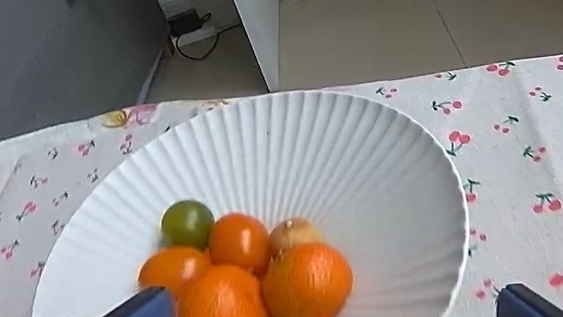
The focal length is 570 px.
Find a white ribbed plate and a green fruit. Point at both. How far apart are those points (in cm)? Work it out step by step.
White ribbed plate: pixel (350, 164), depth ≈ 27.9 cm
Green fruit: pixel (186, 222), depth ≈ 27.1 cm
Difference in the image plane ≈ 8.6 cm
Depth difference = 27.9 - 27.1 = 0.8 cm
Straight-line distance = √(difference in the image plane² + depth difference²) = √(8.6² + 0.8²) = 8.6 cm
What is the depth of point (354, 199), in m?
0.269
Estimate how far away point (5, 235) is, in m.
0.355
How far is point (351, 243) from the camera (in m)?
0.257
